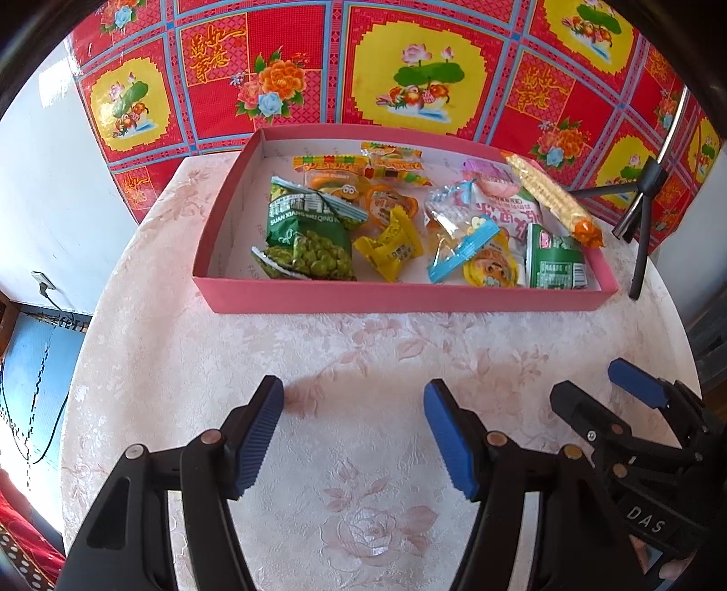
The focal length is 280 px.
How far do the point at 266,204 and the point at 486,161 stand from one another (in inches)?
8.20

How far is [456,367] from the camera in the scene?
0.133 m

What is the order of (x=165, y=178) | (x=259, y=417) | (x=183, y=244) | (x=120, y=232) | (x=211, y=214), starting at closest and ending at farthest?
(x=259, y=417) → (x=211, y=214) → (x=183, y=244) → (x=165, y=178) → (x=120, y=232)

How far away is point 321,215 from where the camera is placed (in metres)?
0.130

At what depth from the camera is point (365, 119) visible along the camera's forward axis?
0.681ft

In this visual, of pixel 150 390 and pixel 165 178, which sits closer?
pixel 150 390

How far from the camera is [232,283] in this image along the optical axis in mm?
112

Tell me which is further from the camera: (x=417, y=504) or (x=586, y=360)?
(x=586, y=360)

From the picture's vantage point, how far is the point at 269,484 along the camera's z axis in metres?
0.099

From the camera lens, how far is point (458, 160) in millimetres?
227

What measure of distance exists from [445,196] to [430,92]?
0.123m

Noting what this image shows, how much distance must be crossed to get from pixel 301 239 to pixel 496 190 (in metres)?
0.149

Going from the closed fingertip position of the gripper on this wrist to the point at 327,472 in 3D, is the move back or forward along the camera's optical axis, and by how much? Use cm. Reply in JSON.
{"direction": "back", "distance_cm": 2.6}

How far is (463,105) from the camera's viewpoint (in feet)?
0.600

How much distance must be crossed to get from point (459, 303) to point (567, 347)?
3.71 inches

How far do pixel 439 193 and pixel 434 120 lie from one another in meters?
0.116

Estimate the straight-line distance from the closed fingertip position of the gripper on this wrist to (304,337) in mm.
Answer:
32

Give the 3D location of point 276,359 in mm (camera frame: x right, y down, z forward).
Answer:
(-36, 24, 128)

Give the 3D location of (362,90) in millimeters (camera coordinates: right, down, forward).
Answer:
(10, -186, 183)

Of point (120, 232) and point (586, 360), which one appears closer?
point (586, 360)

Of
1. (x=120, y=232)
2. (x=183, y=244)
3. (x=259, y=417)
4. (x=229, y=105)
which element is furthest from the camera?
(x=120, y=232)

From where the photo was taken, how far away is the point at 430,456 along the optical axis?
0.110m

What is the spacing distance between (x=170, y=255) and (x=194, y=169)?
11.4 cm

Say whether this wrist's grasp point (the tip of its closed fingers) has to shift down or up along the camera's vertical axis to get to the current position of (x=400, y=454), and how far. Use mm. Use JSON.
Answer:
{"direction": "down", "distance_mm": 30}

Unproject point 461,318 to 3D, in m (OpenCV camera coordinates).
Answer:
(0.062, 0.005, 0.148)

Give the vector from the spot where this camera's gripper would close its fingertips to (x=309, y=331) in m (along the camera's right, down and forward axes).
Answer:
(-0.021, -0.024, 0.007)

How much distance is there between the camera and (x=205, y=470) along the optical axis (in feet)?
0.192
